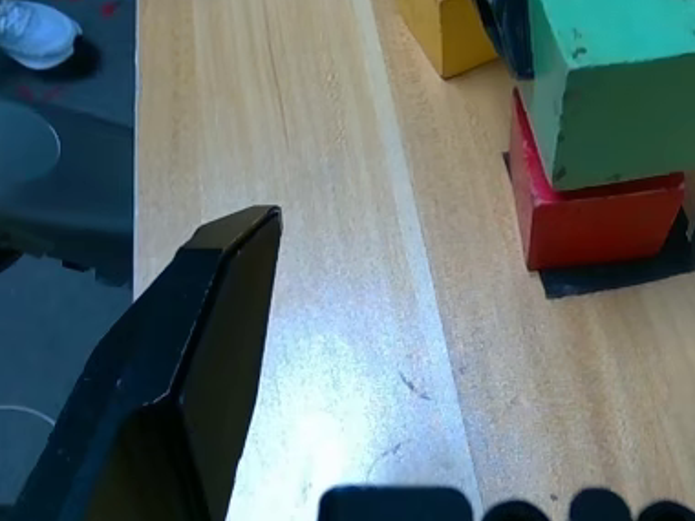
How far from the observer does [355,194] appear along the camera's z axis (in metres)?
0.235

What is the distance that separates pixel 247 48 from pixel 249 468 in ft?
0.498

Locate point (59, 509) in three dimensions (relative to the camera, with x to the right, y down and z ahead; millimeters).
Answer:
(-27, 23, 72)

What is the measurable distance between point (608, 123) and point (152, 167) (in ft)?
0.518

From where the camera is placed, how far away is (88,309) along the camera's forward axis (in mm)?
1173

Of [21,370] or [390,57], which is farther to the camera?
[21,370]

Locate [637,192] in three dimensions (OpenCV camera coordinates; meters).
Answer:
(0.075, -0.017, 0.179)

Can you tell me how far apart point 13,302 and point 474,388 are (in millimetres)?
1142

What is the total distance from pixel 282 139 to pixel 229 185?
2.4cm

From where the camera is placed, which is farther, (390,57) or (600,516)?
(390,57)

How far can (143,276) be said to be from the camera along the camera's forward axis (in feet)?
0.763

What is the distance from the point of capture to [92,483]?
74 millimetres

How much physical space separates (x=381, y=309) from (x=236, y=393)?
0.373 feet

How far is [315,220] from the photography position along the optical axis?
233 millimetres

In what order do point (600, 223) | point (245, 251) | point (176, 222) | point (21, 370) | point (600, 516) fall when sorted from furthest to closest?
point (21, 370), point (176, 222), point (600, 223), point (245, 251), point (600, 516)

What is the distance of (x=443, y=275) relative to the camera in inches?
8.58

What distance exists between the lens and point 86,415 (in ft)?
0.267

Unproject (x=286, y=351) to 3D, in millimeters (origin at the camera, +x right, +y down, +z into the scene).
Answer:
(-17, 26, 215)

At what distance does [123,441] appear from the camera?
0.080 metres

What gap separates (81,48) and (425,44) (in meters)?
1.272

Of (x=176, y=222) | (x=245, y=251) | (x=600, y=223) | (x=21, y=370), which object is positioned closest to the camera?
(x=245, y=251)

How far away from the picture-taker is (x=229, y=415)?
4.05 inches

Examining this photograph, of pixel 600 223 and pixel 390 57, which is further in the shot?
pixel 390 57
